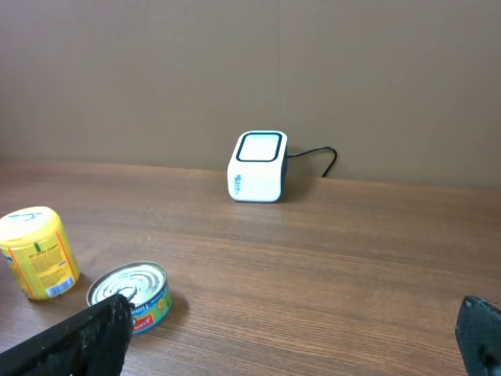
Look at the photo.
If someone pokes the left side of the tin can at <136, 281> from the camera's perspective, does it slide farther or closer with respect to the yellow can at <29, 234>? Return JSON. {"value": "farther"}
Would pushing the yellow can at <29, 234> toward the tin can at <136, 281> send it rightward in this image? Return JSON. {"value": "yes"}
